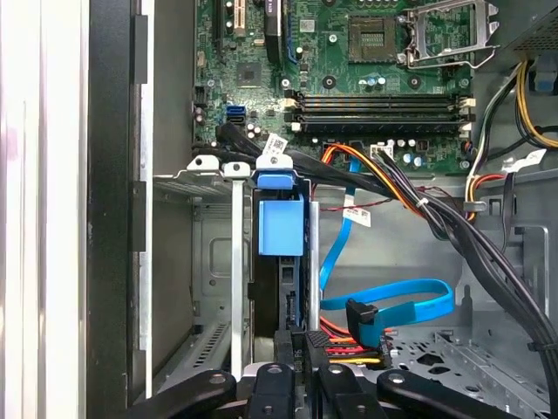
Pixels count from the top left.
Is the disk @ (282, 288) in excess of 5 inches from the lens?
yes
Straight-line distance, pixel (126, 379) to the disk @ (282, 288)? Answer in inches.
3.1 inches
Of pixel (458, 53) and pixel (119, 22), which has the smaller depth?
pixel (119, 22)
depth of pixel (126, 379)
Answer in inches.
5.9 inches
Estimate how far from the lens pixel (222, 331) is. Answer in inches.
11.2 inches
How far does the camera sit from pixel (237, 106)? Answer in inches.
11.8 inches
